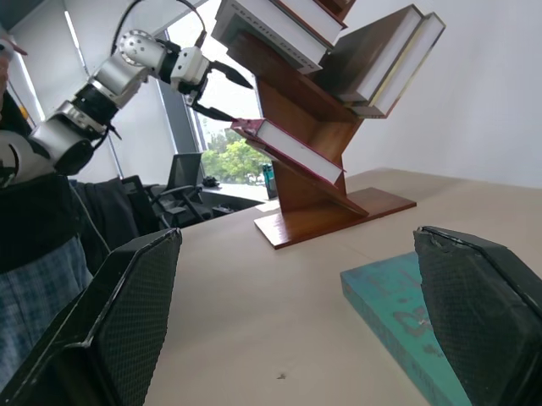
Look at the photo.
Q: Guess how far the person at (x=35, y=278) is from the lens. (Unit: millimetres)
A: 715 millimetres.
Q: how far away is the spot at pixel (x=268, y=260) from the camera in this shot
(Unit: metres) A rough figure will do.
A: 0.53 metres.
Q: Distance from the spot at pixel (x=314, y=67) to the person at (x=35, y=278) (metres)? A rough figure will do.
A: 0.71 metres.
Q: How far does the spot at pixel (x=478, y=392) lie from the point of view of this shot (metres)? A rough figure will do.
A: 0.07 metres.
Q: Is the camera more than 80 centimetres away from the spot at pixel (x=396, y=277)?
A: No.
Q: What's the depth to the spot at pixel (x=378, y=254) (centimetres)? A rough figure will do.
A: 47 centimetres.
